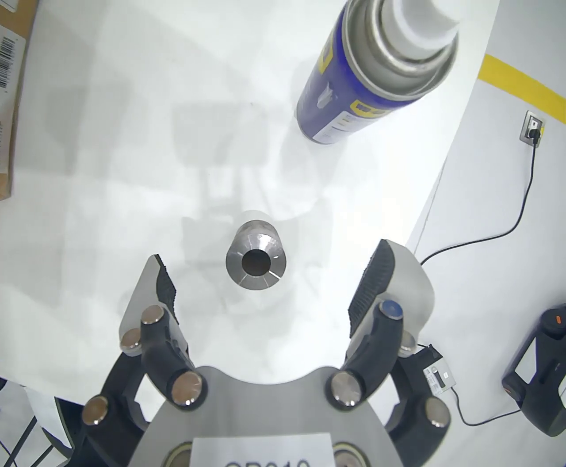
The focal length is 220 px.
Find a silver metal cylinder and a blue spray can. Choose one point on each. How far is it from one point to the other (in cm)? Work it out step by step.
Silver metal cylinder: pixel (256, 262), depth ≈ 13.5 cm
Blue spray can: pixel (386, 52), depth ≈ 6.7 cm
Offset across the image ≈ 9.3 cm
Depth offset = 13.5 − 6.7 = 6.8 cm
Distance = √(offset across the image² + depth offset²) = √(9.3² + 6.8²) = 11.5 cm
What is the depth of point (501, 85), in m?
0.638
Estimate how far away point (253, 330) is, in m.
0.212
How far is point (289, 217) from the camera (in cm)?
18.6
